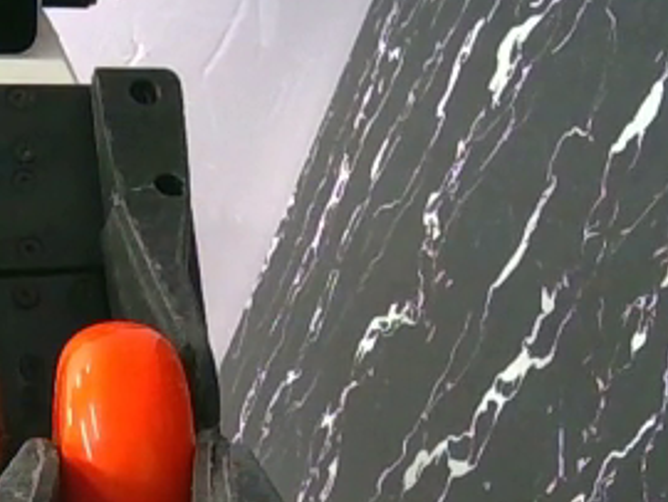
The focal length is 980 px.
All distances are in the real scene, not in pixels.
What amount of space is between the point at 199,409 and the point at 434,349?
0.920 ft

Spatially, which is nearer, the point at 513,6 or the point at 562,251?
the point at 562,251

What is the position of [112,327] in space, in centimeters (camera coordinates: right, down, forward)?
(-3.5, 1.2, 15.0)

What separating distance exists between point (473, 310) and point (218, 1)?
384 millimetres

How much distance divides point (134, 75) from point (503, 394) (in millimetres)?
194

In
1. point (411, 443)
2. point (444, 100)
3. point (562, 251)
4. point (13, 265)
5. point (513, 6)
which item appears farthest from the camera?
point (444, 100)

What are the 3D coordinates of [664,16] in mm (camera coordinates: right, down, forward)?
(112, -80, 365)

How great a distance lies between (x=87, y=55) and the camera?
699 millimetres

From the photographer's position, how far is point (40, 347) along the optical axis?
22.2 cm

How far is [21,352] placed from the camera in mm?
220

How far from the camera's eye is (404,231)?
51.1cm

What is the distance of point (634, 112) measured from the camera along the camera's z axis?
0.36m

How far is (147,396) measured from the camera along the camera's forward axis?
0.456ft

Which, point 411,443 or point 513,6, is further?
point 513,6

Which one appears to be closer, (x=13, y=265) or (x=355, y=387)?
(x=13, y=265)

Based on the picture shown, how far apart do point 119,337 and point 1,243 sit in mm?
93

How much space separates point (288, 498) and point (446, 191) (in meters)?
0.19

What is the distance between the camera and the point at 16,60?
265 mm

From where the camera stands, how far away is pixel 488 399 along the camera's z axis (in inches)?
14.93

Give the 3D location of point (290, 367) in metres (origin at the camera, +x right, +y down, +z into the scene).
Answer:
(-0.028, 0.073, 0.604)

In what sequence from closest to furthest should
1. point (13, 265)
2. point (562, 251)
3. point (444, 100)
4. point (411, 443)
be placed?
point (13, 265) → point (562, 251) → point (411, 443) → point (444, 100)

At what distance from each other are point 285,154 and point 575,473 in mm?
471

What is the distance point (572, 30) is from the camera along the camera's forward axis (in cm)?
42.4
